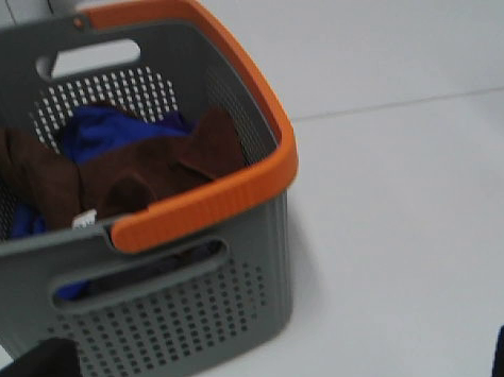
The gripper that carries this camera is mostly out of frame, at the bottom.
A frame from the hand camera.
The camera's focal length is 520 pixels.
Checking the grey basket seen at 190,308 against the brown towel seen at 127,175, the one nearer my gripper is the grey basket.
